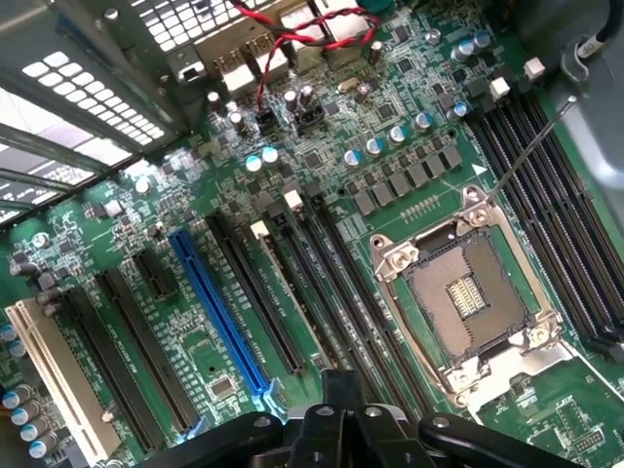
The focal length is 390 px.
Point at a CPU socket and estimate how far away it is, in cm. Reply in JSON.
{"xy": [468, 292], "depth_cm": 20.3}
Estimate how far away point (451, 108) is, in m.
0.20
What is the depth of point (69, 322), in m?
0.20
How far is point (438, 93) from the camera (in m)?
0.20
